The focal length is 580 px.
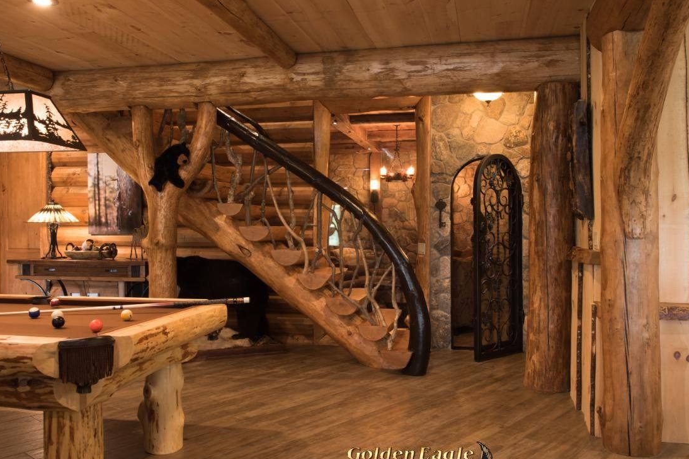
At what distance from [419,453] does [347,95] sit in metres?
3.09

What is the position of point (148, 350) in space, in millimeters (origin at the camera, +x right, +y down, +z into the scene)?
(-907, 561, 2710)

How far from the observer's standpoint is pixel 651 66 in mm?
2786

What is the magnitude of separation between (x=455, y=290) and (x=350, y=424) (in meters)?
4.09

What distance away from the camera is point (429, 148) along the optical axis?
6587 millimetres

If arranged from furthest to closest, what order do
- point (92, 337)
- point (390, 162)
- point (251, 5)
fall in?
point (390, 162) > point (251, 5) > point (92, 337)

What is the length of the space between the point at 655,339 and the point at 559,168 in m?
1.70

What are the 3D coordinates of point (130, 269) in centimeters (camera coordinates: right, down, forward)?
(-236, 44, 644)

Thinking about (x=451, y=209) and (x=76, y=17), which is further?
(x=451, y=209)

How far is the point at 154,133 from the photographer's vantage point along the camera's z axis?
727cm

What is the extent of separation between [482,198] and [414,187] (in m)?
0.83

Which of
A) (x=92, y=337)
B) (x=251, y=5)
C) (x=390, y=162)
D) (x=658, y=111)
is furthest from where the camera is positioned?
(x=390, y=162)

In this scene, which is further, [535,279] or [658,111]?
[535,279]

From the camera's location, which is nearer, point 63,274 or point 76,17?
point 76,17

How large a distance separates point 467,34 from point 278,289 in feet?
9.53

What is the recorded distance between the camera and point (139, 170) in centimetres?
582

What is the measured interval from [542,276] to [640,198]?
1540 millimetres

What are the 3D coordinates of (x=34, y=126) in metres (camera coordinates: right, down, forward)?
(-1.64, -0.54, 3.09)

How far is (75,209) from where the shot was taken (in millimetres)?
7794

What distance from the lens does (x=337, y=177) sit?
13.0m

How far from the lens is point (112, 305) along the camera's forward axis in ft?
12.0

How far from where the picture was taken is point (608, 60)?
3442mm

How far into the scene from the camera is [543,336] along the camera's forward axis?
472cm
